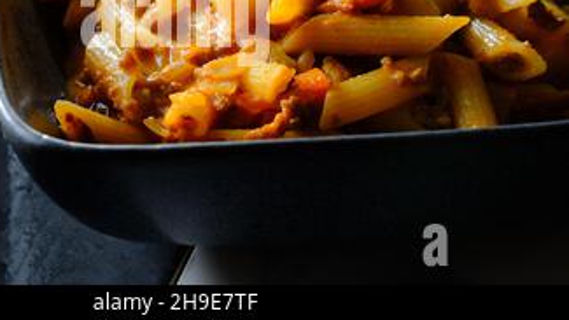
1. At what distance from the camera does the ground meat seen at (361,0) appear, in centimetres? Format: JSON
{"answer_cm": 40.0}
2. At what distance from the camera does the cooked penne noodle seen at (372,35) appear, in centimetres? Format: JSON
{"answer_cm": 39.9}
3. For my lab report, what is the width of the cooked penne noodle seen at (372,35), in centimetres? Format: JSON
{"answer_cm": 1.0}
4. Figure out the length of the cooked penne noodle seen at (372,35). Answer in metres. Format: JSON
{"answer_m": 0.047}
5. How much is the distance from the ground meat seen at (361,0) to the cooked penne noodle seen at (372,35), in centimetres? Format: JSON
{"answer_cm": 0.9}
